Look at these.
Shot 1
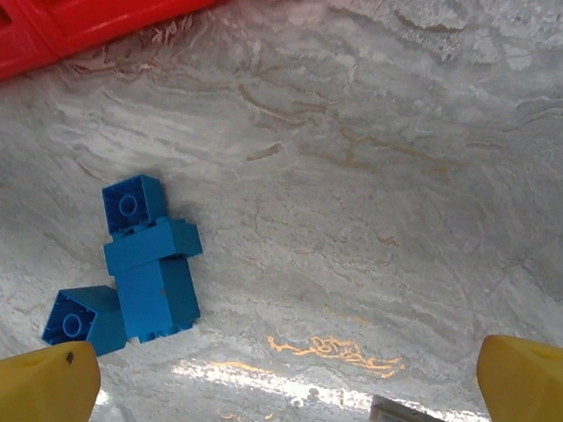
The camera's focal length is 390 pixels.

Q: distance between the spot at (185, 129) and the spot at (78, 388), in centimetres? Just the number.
20.0
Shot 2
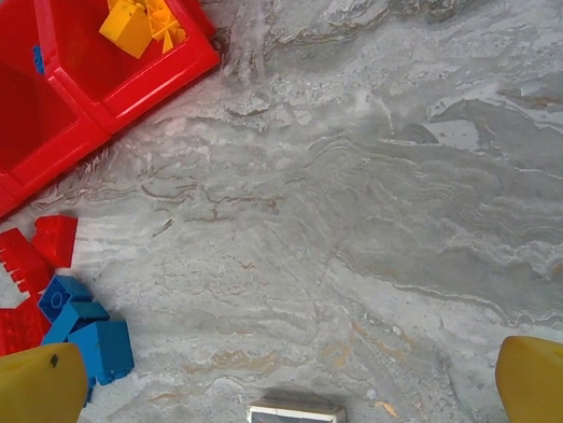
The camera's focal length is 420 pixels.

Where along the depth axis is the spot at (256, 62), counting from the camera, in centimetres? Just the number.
35.2
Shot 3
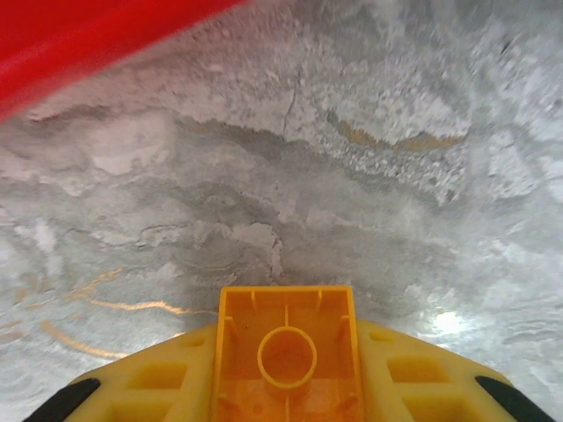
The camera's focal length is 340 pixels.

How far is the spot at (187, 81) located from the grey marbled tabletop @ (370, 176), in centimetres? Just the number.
5.7
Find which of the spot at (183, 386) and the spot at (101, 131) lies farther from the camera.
spot at (101, 131)
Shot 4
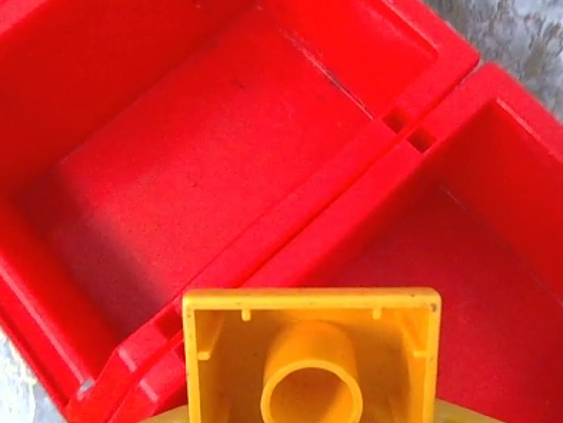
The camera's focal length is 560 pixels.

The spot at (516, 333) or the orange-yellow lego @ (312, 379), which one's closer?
orange-yellow lego @ (312, 379)
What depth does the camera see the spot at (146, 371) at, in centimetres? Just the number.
15.1
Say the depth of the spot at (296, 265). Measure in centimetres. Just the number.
15.5
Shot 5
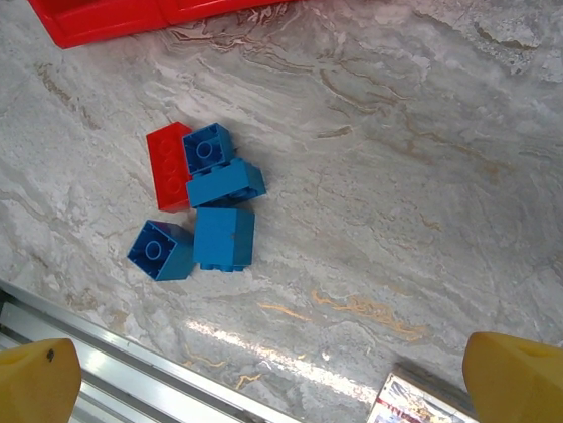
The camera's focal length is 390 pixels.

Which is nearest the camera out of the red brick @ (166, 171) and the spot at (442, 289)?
spot at (442, 289)
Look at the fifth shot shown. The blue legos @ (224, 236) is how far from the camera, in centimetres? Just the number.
26.5
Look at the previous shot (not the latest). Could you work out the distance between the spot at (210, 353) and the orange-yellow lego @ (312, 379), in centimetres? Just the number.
1.7
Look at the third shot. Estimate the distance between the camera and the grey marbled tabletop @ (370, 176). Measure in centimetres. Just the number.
9.8
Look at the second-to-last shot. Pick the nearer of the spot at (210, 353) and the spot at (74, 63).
spot at (210, 353)
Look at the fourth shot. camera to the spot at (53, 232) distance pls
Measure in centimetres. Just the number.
24.3
